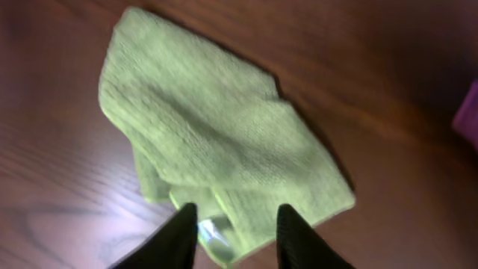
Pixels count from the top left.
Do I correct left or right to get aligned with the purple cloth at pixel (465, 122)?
Right
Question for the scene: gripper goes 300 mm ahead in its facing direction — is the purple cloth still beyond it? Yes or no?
No
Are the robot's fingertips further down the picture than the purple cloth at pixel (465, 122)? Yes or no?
Yes
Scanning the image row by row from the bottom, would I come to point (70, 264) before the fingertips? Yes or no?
Yes
